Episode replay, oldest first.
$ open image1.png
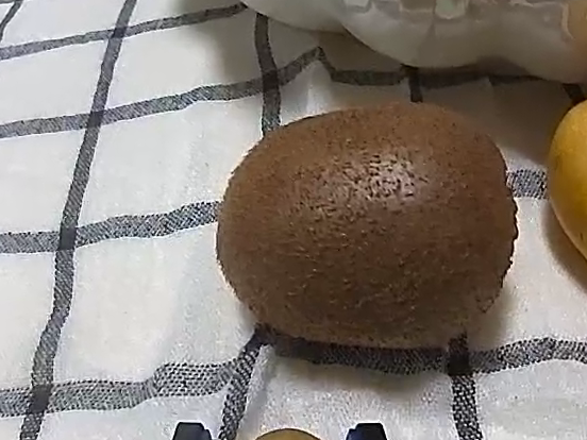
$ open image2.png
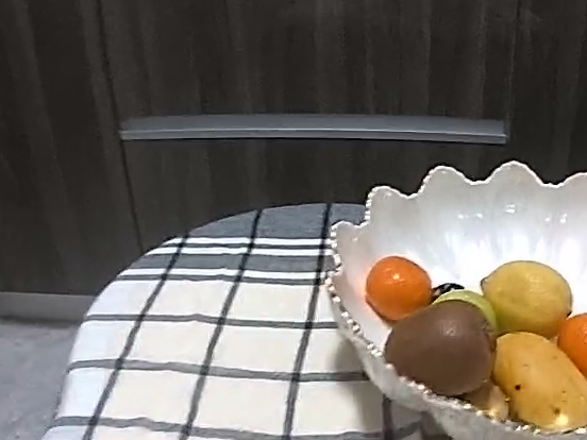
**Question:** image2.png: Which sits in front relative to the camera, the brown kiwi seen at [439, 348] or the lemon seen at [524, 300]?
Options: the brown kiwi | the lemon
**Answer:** the brown kiwi

